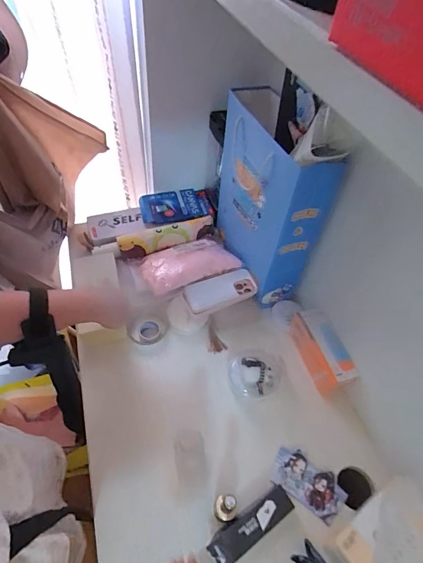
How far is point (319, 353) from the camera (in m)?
0.645
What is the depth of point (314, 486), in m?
0.574
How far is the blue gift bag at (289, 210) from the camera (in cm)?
71.2
